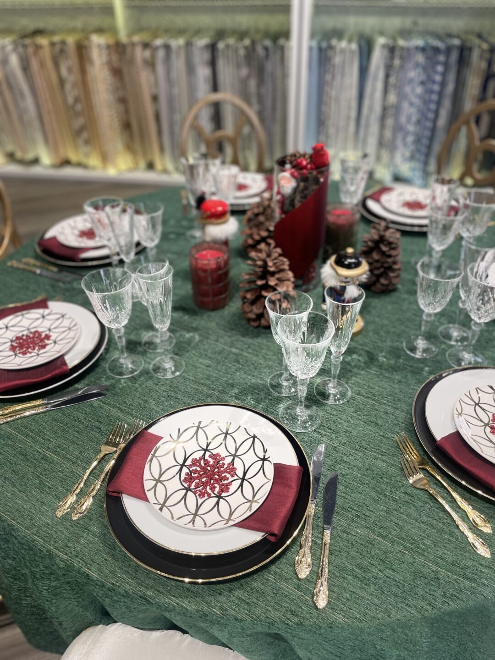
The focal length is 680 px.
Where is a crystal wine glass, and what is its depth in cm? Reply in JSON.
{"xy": [304, 363], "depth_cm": 118.5}
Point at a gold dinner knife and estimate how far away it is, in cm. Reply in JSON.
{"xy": [326, 543], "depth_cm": 104.6}
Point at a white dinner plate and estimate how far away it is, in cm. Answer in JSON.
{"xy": [213, 536], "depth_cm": 104.3}
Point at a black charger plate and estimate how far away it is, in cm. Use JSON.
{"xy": [206, 562], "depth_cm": 101.9}
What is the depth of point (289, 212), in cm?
152.7
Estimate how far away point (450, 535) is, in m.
1.06
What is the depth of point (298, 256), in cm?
158.8
